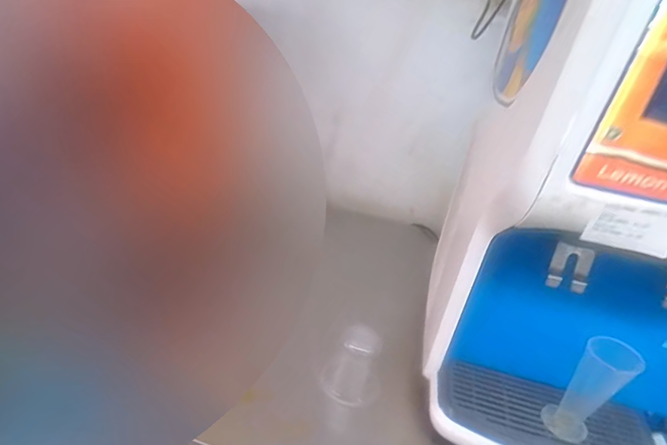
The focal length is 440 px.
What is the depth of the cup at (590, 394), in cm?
50.1
